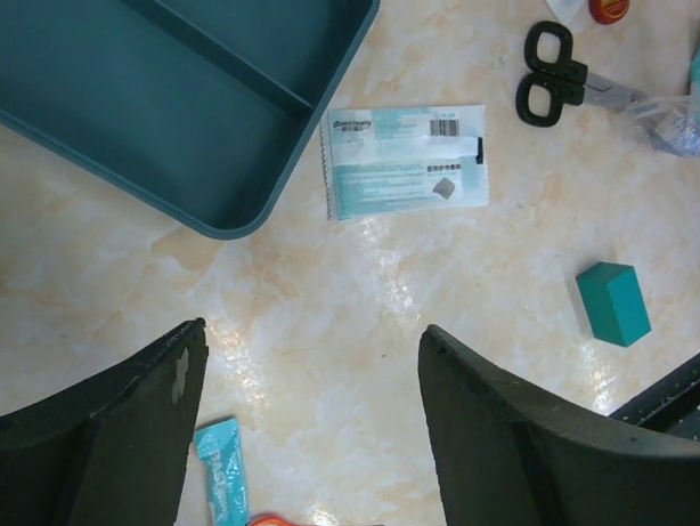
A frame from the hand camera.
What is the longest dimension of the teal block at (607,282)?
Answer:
0.057 m.
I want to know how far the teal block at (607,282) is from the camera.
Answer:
0.314 m.
